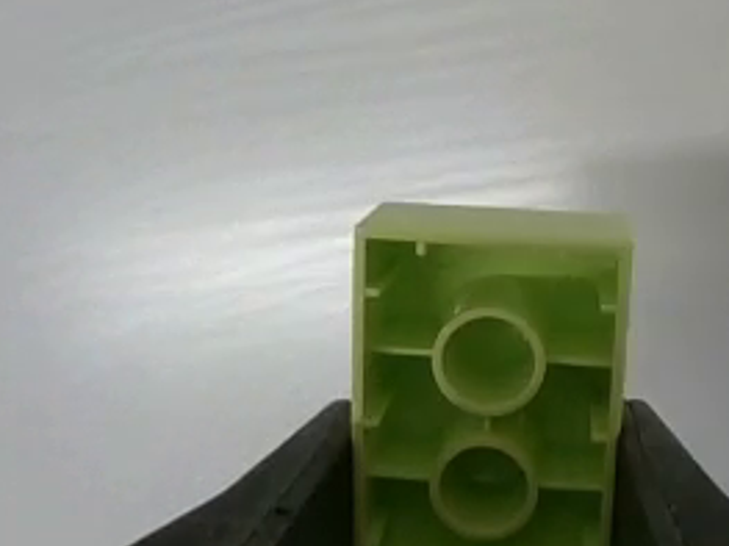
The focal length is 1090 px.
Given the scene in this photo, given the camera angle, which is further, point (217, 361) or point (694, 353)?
point (217, 361)

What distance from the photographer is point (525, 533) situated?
127 millimetres

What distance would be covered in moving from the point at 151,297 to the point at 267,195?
0.03 metres

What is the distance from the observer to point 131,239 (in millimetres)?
230

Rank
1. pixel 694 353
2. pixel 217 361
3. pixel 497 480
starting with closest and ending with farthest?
pixel 497 480
pixel 694 353
pixel 217 361

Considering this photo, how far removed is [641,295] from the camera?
0.656 feet

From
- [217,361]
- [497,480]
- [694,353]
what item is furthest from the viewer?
[217,361]

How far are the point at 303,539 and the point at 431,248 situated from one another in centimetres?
3.7

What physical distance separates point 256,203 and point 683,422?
9.4cm

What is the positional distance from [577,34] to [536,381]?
99 millimetres

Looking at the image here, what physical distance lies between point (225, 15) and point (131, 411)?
0.273ft

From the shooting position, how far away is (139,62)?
0.735ft

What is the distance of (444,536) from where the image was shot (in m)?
0.13

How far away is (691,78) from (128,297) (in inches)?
4.75

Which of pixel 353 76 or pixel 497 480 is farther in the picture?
pixel 353 76

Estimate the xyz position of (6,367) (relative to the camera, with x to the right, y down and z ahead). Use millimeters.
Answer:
(-74, 20, 242)

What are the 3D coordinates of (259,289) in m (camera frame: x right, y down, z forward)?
(-0.020, 0.003, 0.223)

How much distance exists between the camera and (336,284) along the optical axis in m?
0.22

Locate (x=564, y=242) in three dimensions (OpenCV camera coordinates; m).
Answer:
(0.023, -0.003, 0.122)

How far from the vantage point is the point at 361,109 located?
212 millimetres

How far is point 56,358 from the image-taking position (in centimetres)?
23.8

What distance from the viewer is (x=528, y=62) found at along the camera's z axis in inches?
7.91
